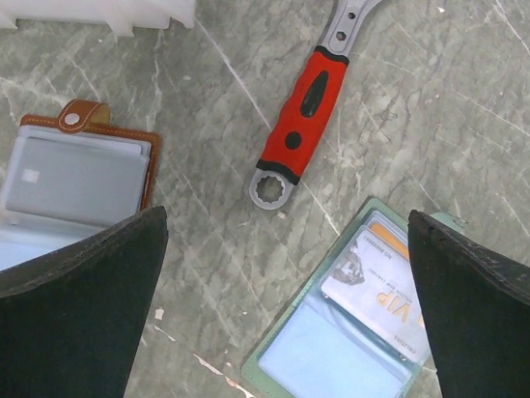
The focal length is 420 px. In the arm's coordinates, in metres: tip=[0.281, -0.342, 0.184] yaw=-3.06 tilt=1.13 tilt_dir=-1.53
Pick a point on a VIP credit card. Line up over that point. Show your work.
VIP credit card: at (368, 284)
Going straight down, the gripper lands at: (276, 245)
Gap right in the picture ≈ 0.066 m
Gap up in the picture ≈ -0.027 m
Picture right, in the arm's axes = (cos(yaw), sin(yaw)) = (cos(-3.06), sin(-3.06)) = (-0.997, -0.082)
Picture up, in the arm's axes = (-sin(yaw), cos(yaw)) = (0.082, -0.997)
Move = gap right * picture right + gap up * picture up = 0.066 * (-0.997, -0.082) + (-0.027) * (0.082, -0.997) = (-0.068, 0.022) m
Goal = tip + move = (0.281, -0.342) + (-0.068, 0.022) = (0.213, -0.320) m
Distance to move = sqrt((-0.068)^2 + 0.022^2) = 0.071 m
Lined up to begin with (within 0.02 m)? 0.071 >= 0.02, so no
